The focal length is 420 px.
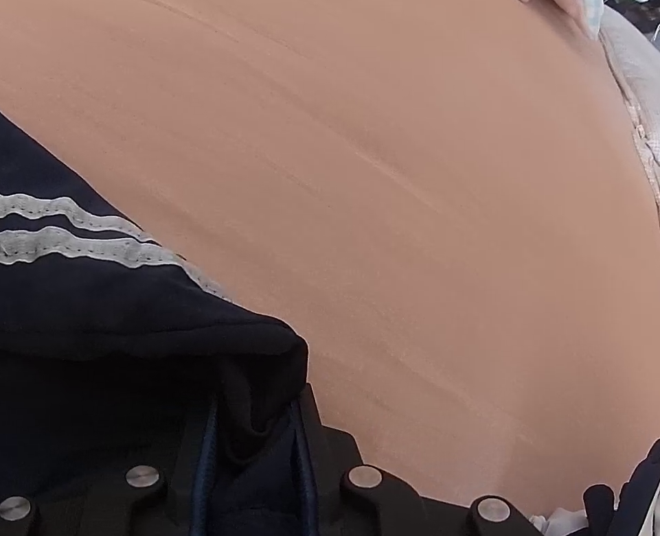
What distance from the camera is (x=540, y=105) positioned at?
0.947 feet

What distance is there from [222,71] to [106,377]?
0.139 metres

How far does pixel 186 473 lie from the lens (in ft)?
0.246

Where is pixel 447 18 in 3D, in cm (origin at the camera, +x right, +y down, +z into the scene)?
(10.0, -19.5, 28.6)

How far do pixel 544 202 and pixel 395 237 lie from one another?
125mm

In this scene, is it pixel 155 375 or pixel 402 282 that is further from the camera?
pixel 402 282

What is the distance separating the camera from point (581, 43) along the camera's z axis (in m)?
0.458

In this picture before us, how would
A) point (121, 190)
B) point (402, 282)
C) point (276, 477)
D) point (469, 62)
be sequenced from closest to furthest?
point (276, 477), point (121, 190), point (402, 282), point (469, 62)

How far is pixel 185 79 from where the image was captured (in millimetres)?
163

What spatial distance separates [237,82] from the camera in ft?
0.570

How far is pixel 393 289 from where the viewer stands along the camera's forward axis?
0.163 meters

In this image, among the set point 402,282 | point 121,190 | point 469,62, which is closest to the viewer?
point 121,190

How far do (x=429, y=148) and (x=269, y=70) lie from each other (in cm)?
8.7

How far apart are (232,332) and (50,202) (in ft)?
0.239

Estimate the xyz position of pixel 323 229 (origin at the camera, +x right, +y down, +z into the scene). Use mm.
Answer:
(-2, -14, 160)

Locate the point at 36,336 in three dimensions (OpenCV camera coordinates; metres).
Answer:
(-0.075, 0.018, 0.090)

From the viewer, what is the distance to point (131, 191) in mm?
135

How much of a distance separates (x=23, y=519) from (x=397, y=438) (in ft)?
0.390

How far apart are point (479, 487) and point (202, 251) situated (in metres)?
0.139

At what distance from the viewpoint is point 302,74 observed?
0.191 m

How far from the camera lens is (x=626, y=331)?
0.740 ft

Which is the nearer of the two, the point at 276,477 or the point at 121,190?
the point at 276,477

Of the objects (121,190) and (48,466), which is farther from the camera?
(121,190)
